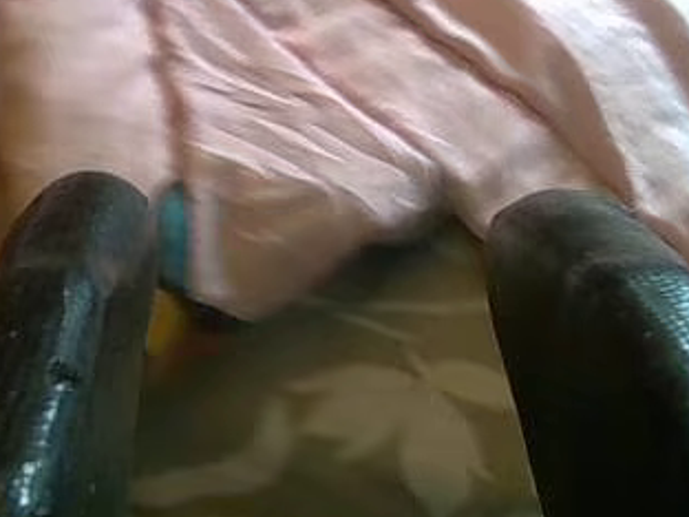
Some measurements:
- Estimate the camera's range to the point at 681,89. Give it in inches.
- 15.4 in
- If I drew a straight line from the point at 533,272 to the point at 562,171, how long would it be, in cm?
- 25.9 cm
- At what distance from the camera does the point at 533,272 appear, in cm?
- 9.3 cm
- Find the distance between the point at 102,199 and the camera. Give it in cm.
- 9.2 cm
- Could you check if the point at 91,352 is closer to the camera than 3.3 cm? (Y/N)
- N
